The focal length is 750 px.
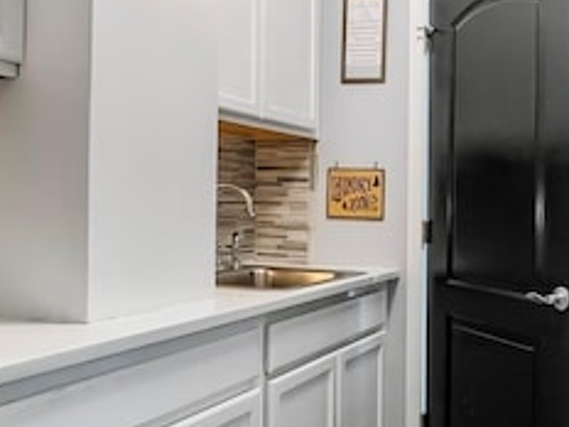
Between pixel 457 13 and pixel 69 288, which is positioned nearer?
pixel 69 288

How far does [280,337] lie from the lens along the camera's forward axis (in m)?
2.03

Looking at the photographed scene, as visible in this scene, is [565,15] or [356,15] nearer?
[565,15]

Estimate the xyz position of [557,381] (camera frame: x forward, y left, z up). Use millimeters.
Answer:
(2091, -802, -492)

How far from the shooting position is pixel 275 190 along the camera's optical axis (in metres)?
3.15

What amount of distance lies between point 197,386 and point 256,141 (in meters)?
1.66

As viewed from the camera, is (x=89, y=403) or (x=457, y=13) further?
(x=457, y=13)

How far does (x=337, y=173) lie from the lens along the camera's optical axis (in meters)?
3.03

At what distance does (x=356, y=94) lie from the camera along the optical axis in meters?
3.01

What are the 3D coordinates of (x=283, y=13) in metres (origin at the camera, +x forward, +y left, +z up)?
(2.79, -0.01, 0.72)

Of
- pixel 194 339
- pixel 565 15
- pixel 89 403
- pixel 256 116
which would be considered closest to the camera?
pixel 89 403

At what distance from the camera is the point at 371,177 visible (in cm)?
296

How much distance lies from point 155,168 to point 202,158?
21 centimetres

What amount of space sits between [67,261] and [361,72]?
173 centimetres

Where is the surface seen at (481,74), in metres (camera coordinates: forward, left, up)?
(2.49, -0.67, 0.46)

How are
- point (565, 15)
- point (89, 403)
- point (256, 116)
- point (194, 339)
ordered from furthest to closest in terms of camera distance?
point (256, 116) → point (565, 15) → point (194, 339) → point (89, 403)

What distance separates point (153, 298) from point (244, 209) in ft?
4.52

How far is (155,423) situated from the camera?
152 centimetres

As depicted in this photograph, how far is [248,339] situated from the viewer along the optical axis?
1.87 m

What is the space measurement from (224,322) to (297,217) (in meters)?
1.41

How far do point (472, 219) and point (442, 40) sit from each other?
0.69m

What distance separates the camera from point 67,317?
5.12 ft

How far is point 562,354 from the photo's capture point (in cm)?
208
